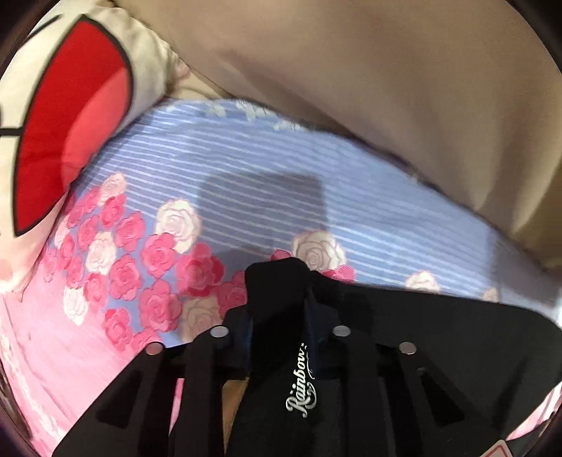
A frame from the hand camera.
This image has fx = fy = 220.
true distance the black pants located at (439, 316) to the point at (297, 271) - 12.0cm
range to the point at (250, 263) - 13.9cm
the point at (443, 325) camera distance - 12.5cm
